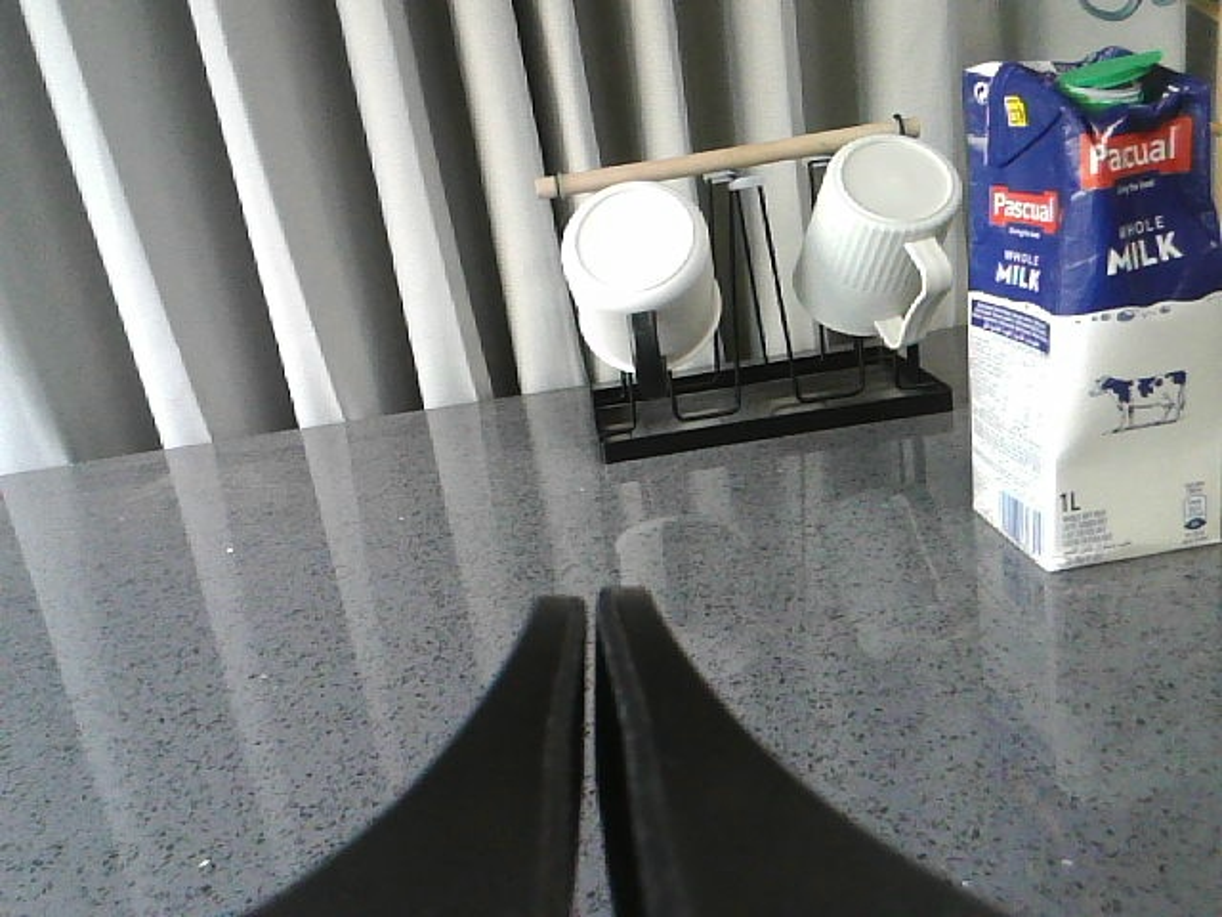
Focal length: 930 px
**Question:** Is the breadth of the cup near column 871, row 276 smaller than 6.7 inches?
A: Yes B: No
**Answer:** A: Yes

**Question:** The cup near column 871, row 276 — how long is it?
A: 9.5 inches B: 2.3 inches C: 4.6 inches
**Answer:** C: 4.6 inches

